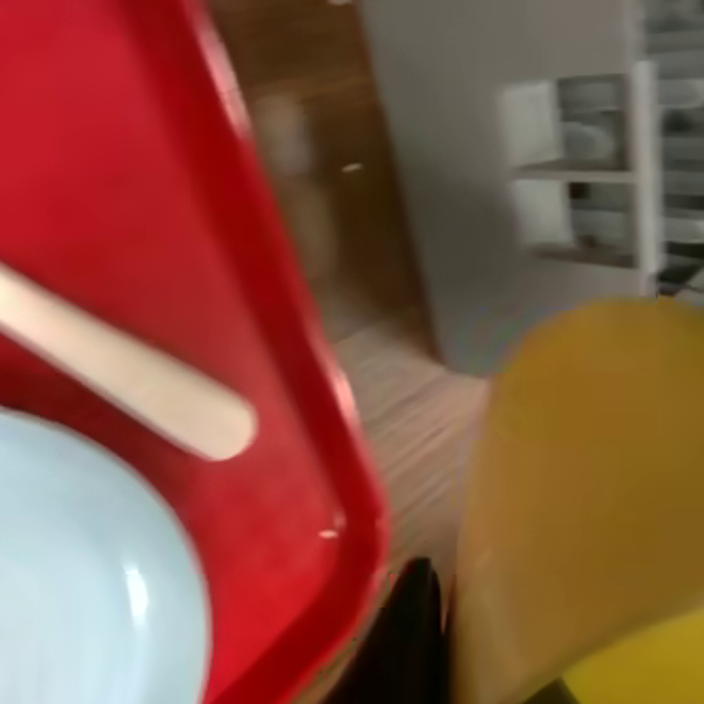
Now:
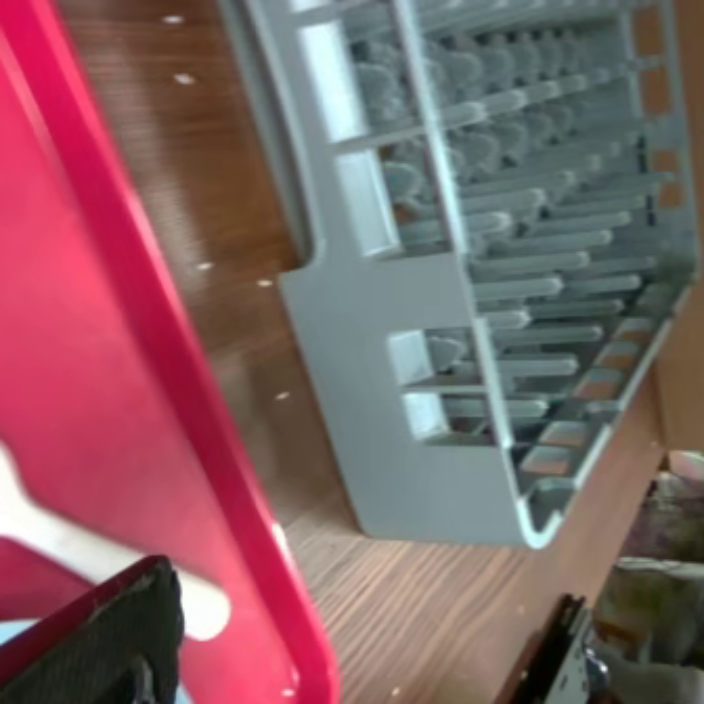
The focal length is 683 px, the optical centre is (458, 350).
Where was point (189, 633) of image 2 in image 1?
[193, 446]
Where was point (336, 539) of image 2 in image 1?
[407, 364]
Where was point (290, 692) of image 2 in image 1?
[330, 533]
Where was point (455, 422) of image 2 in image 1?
[582, 236]
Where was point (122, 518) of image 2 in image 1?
[105, 289]
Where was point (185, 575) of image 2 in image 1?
[190, 372]
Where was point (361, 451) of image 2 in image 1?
[450, 258]
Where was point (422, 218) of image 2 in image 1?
out of view
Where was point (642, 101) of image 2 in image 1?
out of view
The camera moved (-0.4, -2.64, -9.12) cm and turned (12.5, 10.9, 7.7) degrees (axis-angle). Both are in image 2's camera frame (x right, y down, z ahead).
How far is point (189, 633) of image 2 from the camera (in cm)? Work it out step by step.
Match in image 1: (193, 446)
Lens distortion: small
Corrected for the turn = (193, 446) rotated by (-12.5, -10.9, -7.7) degrees = (34, 676)
Disparity in x = 34 - 189 = -155 px
Pixels from centre = 34 - 458 = -424 px
Depth = (focal length × move right - pixels from centre × move ahead) / disparity = (683 × (-0.4) - (-424) × (-9.12)) / (-155) = (-273.2 - 3866.88) / (-155) = -4140.08 / (-155) = 26.7 cm
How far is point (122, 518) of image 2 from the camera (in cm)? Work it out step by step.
Match in image 1: (105, 289)
Lens distortion: small
Corrected for the turn = (105, 289) rotated by (-12.5, -10.9, -7.7) degrees = (-82, 505)
Disparity in x = -82 - 122 = -204 px
Pixels from centre = -82 - 458 = -540 px
Depth = (focal length × move right - pixels from centre × move ahead) / disparity = (683 × (-0.4) - (-540) × (-9.12)) / (-204) = (-273.2 - 4924.8) / (-204) = -5198 / (-204) = 25.5 cm
